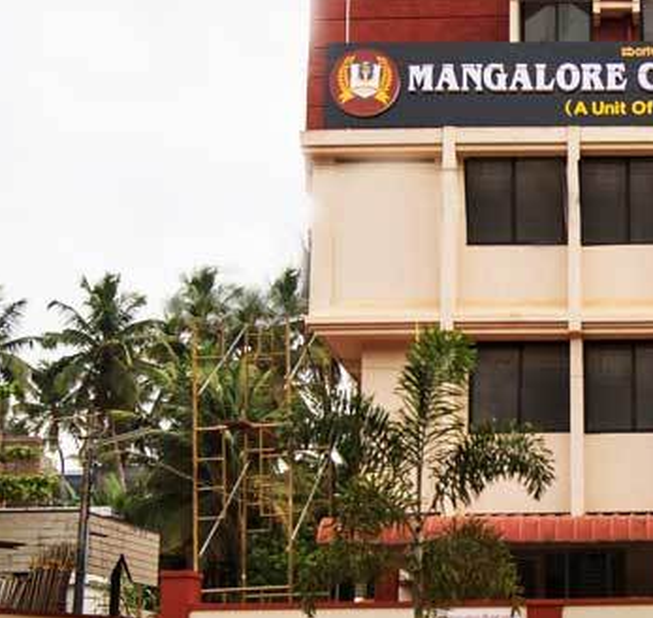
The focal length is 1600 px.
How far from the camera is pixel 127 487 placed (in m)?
44.2

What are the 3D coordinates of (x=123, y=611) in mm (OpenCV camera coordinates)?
(-3927, 5850, 31216)

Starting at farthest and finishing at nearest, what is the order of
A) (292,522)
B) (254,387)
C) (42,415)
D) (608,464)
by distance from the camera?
(42,415) → (254,387) → (292,522) → (608,464)

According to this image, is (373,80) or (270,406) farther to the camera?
(270,406)

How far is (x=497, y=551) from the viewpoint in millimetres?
13627

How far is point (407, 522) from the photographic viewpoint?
13997 millimetres

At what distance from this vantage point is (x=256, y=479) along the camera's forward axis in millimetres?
26605

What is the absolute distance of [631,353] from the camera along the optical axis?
2163cm

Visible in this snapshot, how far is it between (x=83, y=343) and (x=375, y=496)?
3424 centimetres

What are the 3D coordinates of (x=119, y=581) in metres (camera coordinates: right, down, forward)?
(-3.86, 5.09, 30.16)

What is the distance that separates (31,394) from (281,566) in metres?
18.0

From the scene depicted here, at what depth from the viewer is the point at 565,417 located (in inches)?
844

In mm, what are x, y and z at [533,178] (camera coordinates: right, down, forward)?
(2877, -1818, 22080)

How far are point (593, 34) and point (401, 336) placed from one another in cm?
582

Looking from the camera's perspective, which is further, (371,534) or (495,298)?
(495,298)

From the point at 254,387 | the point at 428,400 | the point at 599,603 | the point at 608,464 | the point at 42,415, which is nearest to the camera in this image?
the point at 428,400

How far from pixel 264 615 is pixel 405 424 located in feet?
13.9

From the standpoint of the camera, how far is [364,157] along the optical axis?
2212 centimetres

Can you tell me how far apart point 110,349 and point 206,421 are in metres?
9.89

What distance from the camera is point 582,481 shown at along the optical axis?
20946 mm

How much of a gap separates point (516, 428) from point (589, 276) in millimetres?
7480

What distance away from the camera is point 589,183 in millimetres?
21951

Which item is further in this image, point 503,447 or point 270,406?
point 270,406
